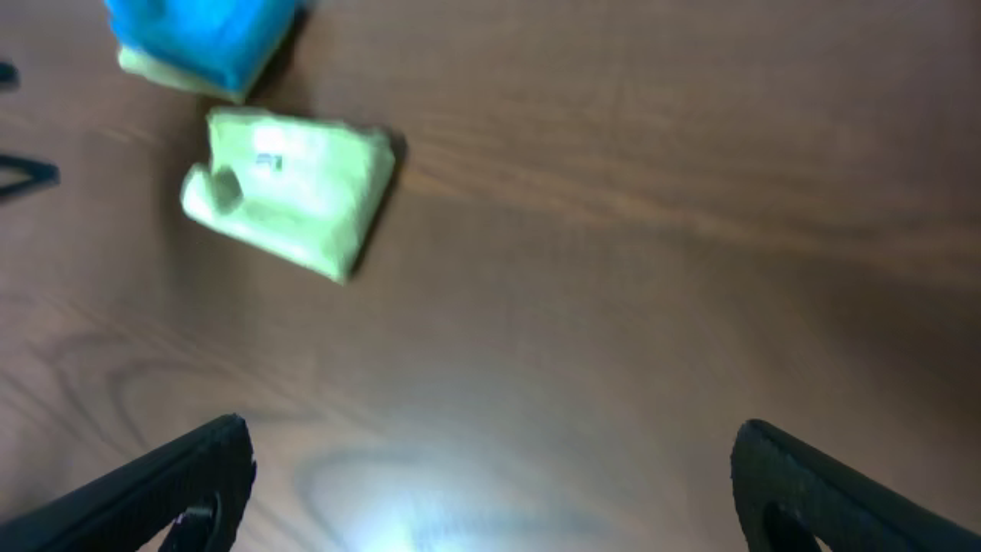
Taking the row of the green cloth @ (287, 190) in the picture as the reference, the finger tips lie below it.
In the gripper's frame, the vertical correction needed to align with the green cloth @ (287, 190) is 1.2 inches down.
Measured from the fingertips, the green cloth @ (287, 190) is 13.3 inches away.
